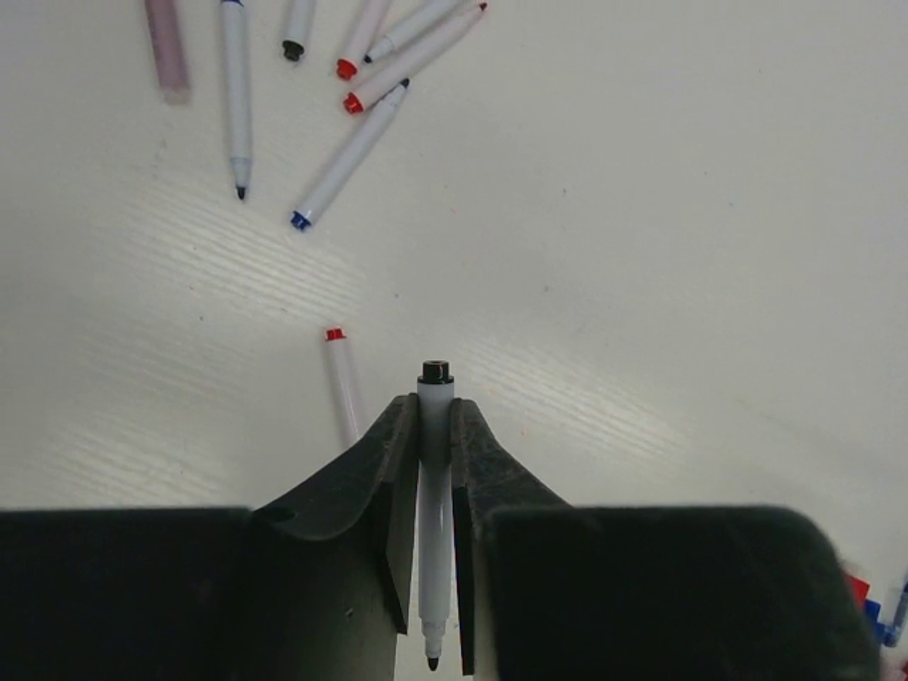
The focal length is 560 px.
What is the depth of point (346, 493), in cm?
8.4
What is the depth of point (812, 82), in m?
0.321
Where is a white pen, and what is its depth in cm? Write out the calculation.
Position in the image: (355, 152)
Endpoints: (297, 226), (408, 83)
Span in the image = √((408 − 297)² + (226 − 83)²) = 181 px
True span ≈ 8.6 cm
Distance = focal length × true span / span in the image = 560 × 8.6 / 181 = 26.6 cm
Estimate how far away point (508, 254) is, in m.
0.278
